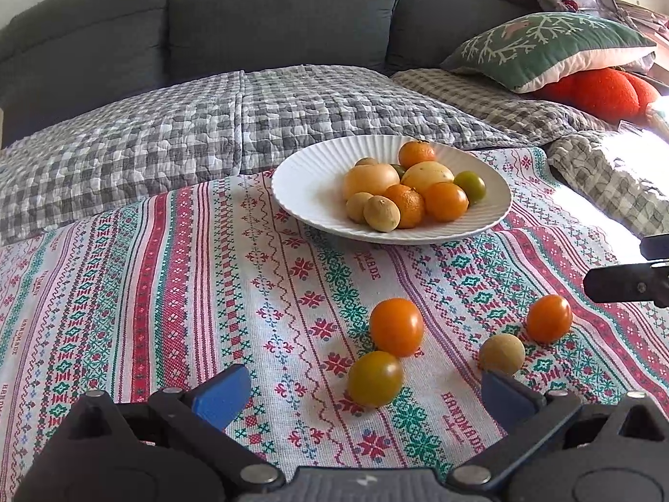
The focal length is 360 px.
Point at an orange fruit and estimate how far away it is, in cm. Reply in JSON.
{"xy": [397, 327], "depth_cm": 20.4}
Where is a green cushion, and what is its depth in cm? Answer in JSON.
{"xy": [546, 48], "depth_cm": 46.2}
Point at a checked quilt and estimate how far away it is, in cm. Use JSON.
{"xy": [242, 110], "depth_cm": 40.8}
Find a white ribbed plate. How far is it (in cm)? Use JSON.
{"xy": [305, 188], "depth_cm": 31.4}
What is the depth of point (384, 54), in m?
0.786
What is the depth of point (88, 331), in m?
0.209
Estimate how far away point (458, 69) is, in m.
0.716
